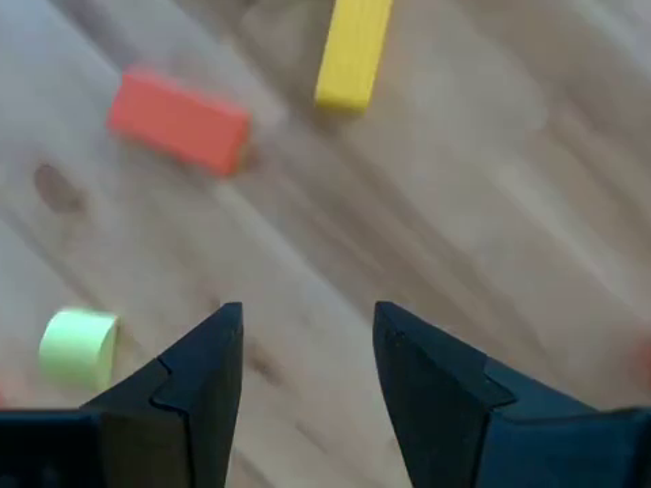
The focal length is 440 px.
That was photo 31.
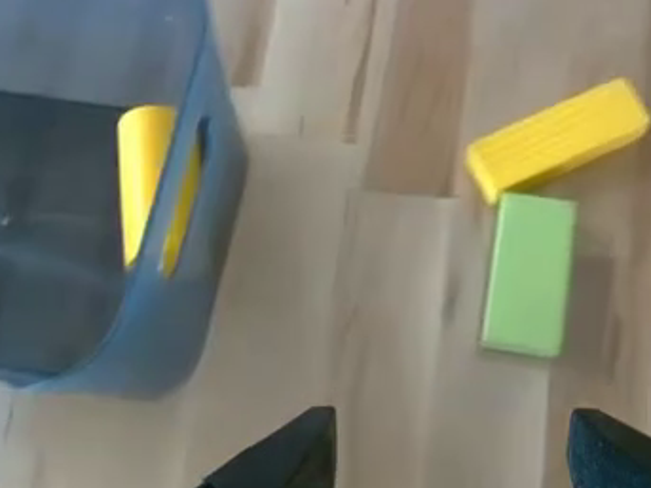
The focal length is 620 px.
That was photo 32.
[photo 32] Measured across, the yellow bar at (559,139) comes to 1 inch.
